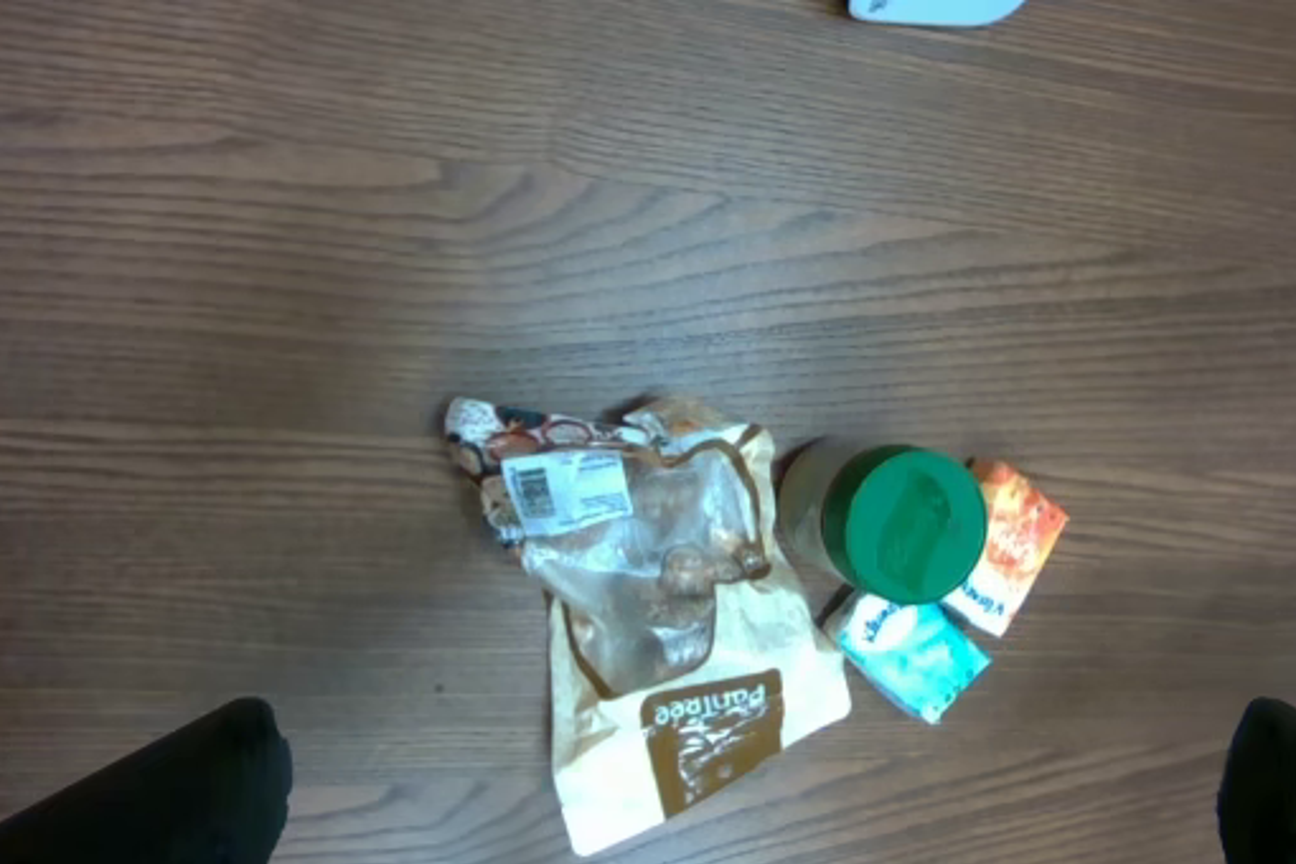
Looking at the teal packet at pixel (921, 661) and the barcode label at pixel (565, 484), which would be longer if you measured them in real life? The teal packet
From the barcode label, is the teal packet down or up in the frame? Down
To end up at the teal packet, should the barcode label be nudged left or right? Right
